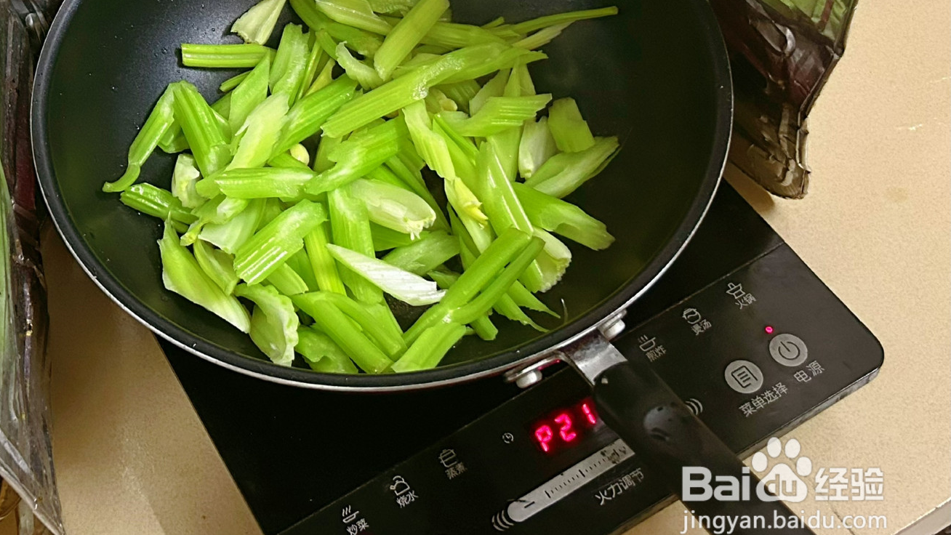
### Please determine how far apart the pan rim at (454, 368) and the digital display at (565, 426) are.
Just about 79 millimeters.

